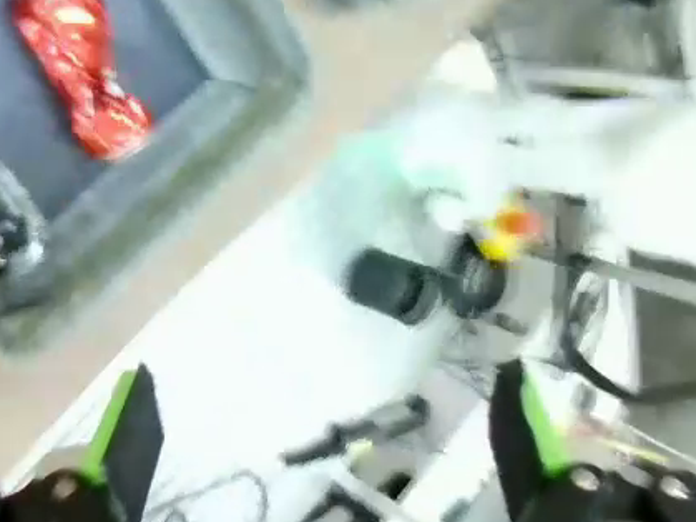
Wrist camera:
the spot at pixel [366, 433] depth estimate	87 cm
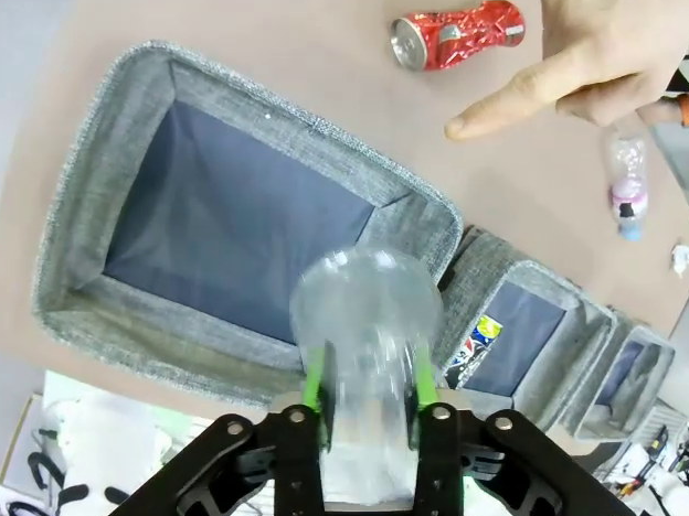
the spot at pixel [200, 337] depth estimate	35 cm
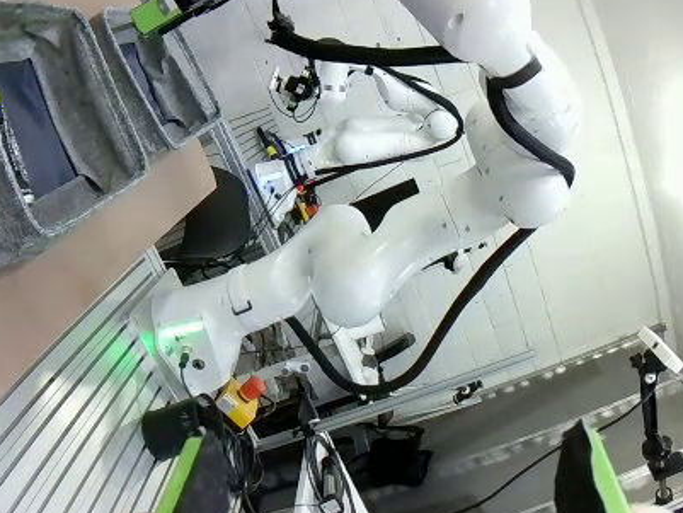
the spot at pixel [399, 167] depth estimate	341 cm
